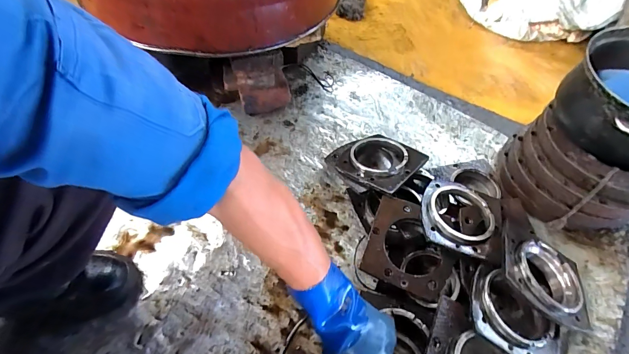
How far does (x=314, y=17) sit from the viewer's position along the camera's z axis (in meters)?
0.640

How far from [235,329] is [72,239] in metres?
0.288

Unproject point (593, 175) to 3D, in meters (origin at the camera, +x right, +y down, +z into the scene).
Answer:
(0.470, -0.002, 0.573)

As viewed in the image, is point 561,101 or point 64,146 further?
point 561,101

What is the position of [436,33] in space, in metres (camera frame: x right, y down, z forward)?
(0.381, -0.448, 1.067)

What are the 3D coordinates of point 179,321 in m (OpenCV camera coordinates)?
(-0.213, 0.228, 0.538)

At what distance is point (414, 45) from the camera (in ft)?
3.337

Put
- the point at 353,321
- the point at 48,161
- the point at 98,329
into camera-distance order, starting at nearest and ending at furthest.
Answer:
1. the point at 48,161
2. the point at 353,321
3. the point at 98,329

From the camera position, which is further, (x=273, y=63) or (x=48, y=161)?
(x=273, y=63)

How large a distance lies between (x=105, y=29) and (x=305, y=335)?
501mm

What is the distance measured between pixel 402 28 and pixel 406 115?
1.186 feet

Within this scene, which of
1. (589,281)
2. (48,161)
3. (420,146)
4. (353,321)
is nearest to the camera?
(48,161)

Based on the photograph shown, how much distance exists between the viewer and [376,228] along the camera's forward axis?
60.6cm

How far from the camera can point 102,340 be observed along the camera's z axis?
510 millimetres

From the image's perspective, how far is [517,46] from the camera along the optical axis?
1.056m

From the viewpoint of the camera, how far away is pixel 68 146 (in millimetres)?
216

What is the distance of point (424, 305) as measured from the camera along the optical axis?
56.8cm

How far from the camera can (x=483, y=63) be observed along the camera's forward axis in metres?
1.037

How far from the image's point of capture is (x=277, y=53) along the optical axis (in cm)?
67.3

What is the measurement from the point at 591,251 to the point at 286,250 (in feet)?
2.001

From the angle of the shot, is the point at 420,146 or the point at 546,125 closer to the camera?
the point at 546,125

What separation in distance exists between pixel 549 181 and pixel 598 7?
2.252ft

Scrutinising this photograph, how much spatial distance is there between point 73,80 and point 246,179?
0.547ft
